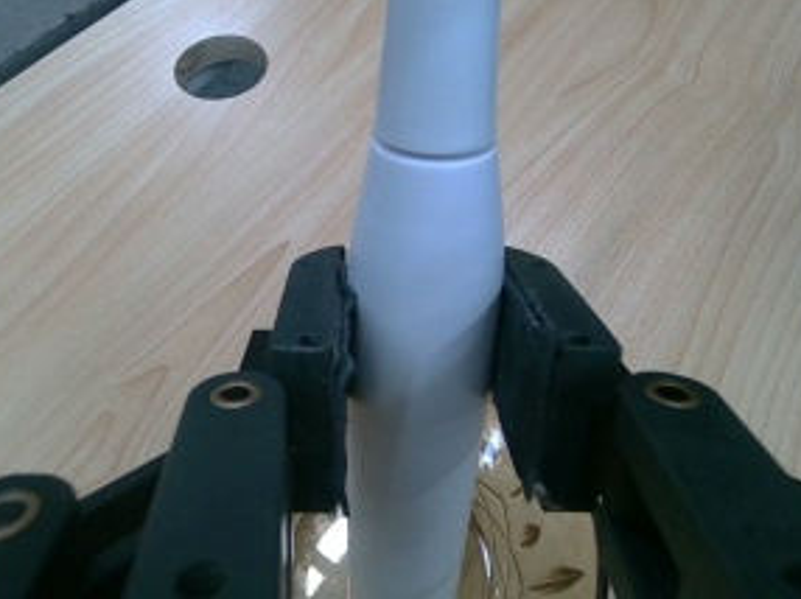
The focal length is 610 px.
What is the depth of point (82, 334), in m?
0.24
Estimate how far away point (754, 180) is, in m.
0.27
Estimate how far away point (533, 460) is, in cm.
8.1
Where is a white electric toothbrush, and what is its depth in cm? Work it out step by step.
Pixel: (427, 239)
Edges: (351, 261), (502, 264)
Apparent size = sqrt((502 - 351)^2 + (264 - 261)^2) = 151 px
True size ≈ 2.3 cm
Distance = focal length * true size / apparent size = 610 * 2.3 / 151 = 9.3 cm
